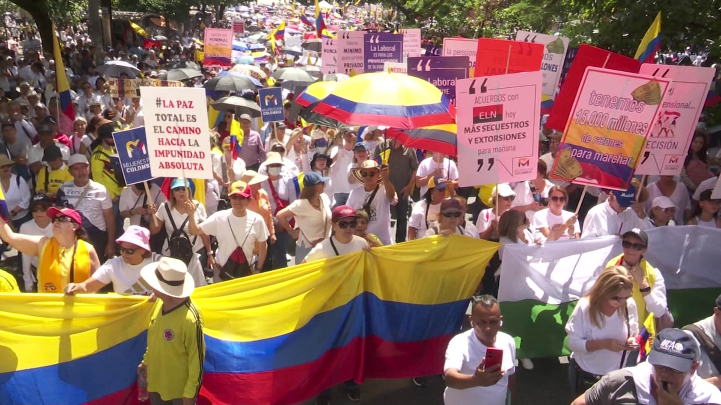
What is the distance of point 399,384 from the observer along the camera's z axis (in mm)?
5477

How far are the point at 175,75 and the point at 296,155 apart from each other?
8.05 metres

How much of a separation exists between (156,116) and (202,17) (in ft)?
190

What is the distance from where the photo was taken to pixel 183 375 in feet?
13.1

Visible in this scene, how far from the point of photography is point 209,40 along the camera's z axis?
17.6 metres

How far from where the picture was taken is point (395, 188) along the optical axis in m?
8.66

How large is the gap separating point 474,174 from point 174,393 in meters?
3.07

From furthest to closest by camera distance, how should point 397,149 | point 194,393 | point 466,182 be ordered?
1. point 397,149
2. point 466,182
3. point 194,393

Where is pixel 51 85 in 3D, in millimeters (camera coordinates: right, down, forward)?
(-7001, -2651, 15039)

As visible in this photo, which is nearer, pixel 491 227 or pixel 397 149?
pixel 491 227

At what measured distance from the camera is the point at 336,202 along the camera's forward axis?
8.11 metres

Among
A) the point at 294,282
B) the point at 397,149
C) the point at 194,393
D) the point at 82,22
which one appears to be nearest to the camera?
the point at 194,393

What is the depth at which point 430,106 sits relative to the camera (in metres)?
6.25

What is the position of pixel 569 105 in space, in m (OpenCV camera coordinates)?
(2.16, -1.00, 6.84)

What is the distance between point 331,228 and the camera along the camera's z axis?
236 inches

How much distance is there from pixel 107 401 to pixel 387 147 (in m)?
5.60

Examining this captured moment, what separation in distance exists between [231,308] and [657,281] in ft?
10.2

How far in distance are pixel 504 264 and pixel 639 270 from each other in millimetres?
1025

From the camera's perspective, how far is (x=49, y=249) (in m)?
5.00

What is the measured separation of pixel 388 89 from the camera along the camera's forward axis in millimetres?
6223

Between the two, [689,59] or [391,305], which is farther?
[689,59]

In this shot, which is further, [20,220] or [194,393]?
[20,220]

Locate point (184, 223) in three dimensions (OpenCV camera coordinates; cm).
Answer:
(-161, 19, 609)
